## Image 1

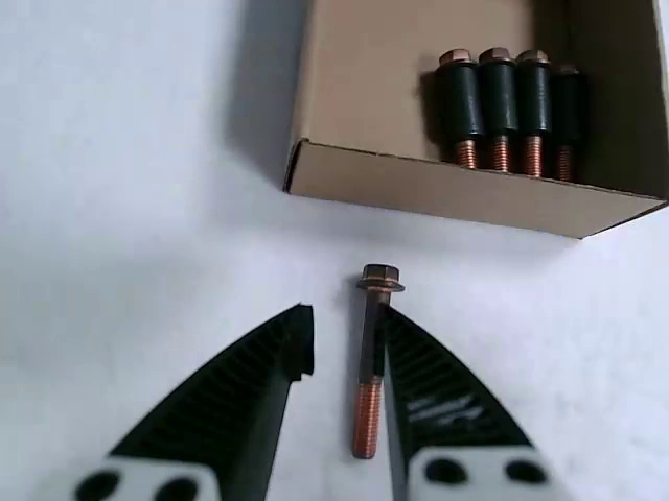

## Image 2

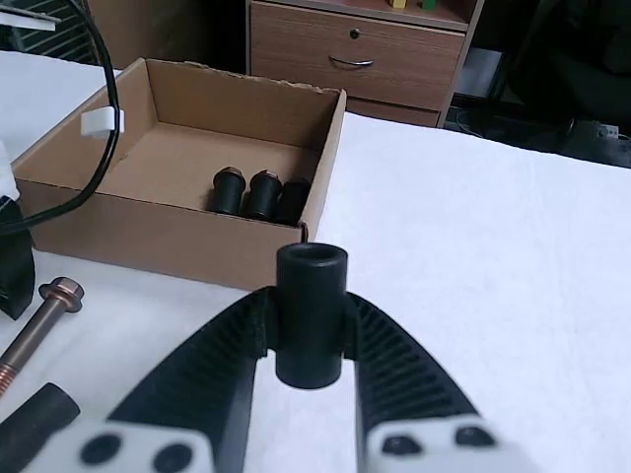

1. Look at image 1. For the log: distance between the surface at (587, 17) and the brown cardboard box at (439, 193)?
5.6 inches.
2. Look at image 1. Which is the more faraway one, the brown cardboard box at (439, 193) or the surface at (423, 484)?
The brown cardboard box at (439, 193).
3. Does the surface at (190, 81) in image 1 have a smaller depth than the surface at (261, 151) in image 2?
Yes.
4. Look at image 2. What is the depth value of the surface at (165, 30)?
53.5 inches.
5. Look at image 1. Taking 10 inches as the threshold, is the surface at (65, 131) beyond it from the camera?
No.
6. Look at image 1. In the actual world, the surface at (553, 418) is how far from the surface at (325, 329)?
4.3 inches.
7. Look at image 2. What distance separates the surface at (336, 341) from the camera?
5.0 inches.
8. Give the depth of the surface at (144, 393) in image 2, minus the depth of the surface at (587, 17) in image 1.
-6.3 inches.
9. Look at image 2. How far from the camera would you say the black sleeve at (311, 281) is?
4.7 inches.
